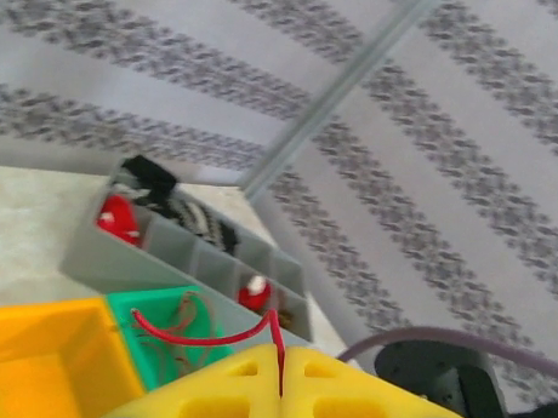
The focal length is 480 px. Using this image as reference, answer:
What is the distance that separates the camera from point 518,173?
70.4 cm

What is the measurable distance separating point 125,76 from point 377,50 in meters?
0.44

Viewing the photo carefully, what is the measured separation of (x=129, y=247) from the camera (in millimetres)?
501

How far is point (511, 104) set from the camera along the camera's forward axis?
71.1 centimetres

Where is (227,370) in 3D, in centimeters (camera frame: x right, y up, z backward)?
(-0.9, -2.7, -8.1)

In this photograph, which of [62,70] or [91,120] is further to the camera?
[91,120]

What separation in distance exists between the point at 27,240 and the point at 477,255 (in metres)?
0.62

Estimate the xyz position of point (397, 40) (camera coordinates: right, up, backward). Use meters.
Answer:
(0.202, 0.288, -0.809)

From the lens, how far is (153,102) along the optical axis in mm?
653

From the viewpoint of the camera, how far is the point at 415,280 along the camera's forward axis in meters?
0.79

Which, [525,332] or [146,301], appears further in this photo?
[525,332]

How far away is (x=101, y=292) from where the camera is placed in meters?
0.54

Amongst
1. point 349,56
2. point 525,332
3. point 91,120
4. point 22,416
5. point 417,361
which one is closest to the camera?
point 417,361

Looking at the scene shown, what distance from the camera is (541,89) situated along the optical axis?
0.69 metres

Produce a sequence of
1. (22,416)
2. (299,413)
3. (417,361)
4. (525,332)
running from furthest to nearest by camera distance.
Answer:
(525,332) > (22,416) > (417,361) > (299,413)

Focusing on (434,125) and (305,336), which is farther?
(434,125)

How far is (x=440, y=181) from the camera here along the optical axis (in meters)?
0.77

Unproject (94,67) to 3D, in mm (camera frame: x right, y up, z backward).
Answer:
(-217, 166, -553)

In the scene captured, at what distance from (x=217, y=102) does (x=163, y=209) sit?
22.0 cm

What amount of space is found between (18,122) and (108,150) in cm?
13.8

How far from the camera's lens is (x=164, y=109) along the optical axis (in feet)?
2.22

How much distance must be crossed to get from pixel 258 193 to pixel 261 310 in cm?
38.0

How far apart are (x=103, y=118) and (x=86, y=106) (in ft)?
0.11
